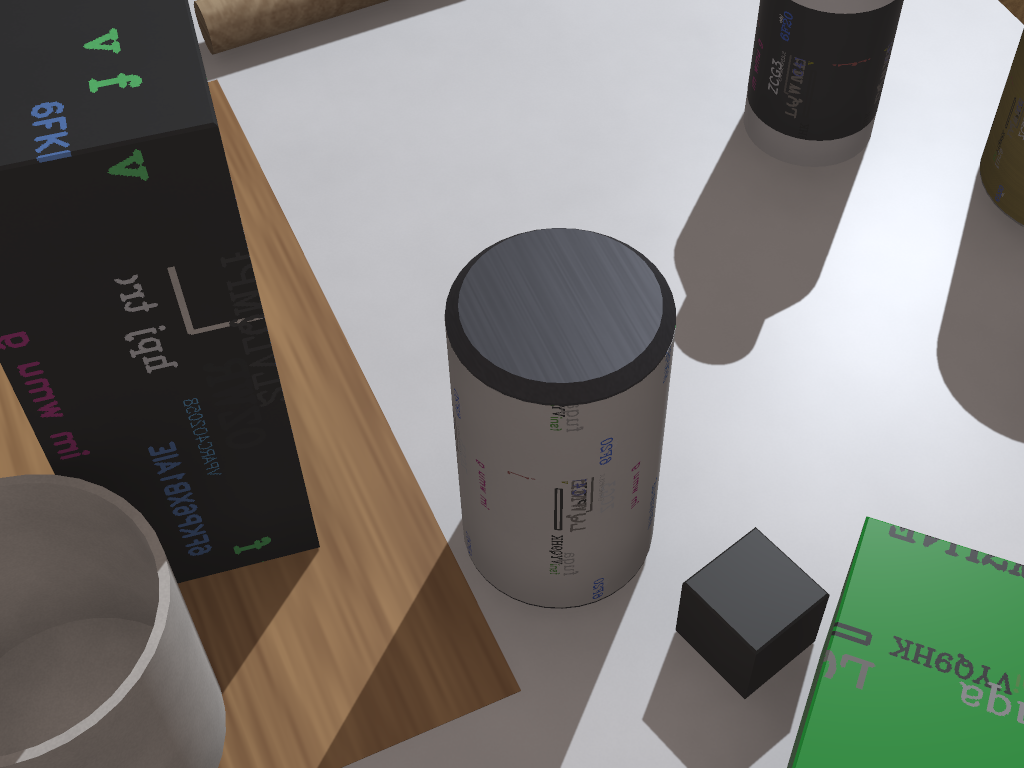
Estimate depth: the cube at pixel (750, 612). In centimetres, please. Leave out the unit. 44.0
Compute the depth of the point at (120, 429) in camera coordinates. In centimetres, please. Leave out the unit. 41.6
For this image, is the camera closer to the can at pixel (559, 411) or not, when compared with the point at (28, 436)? Yes
